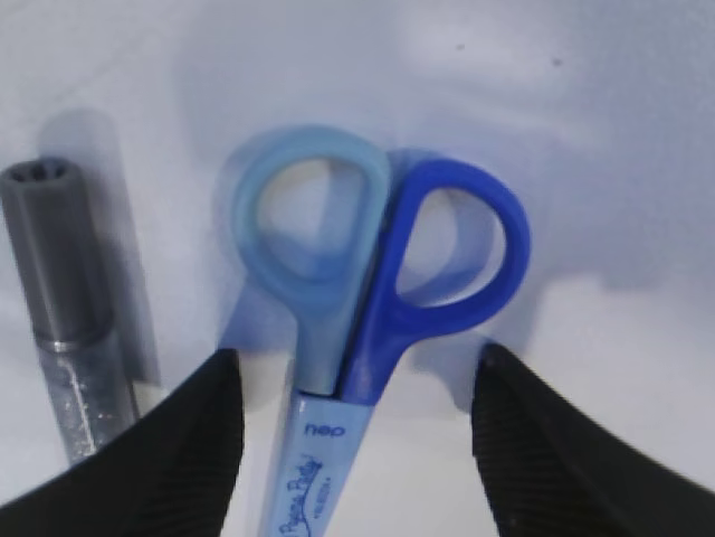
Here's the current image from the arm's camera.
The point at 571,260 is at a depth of 10.7 cm.
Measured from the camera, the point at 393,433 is 13.1 cm away.
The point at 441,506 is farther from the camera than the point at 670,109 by 5.3 cm.
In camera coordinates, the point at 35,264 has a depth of 9.2 cm.
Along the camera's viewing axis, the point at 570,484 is 7.2 cm out.
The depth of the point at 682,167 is 9.7 cm.
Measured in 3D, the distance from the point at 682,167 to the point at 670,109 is 1.1 cm.
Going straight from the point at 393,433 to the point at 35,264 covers 8.4 cm.
